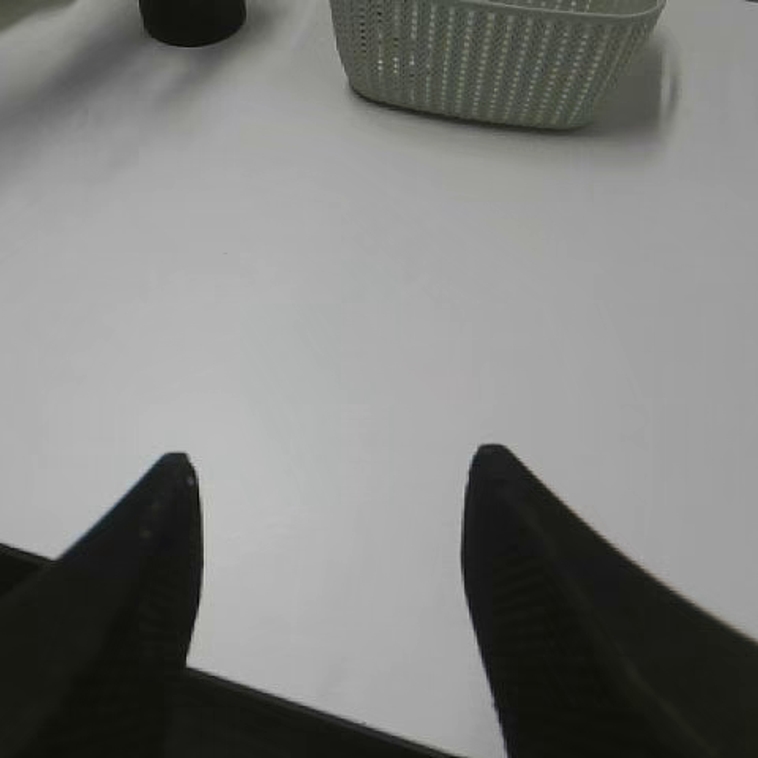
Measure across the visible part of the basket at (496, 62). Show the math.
Actual size ≈ 17.6 cm
Opposite edges: (343, 64), (627, 64)
Size in the image = 627 − 343 = 284 px
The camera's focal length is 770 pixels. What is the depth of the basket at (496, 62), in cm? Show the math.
Distance from the camera = focal length × actual size ÷ size in the image = 770 × 17.6 ÷ 284 = 47.7 cm
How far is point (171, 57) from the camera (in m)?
0.556
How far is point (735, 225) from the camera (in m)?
0.464
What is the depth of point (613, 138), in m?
0.509
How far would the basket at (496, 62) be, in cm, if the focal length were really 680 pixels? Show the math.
Distance from the camera = focal length × actual size ÷ size in the image = 680 × 17.6 ÷ 284 = 42.1 cm
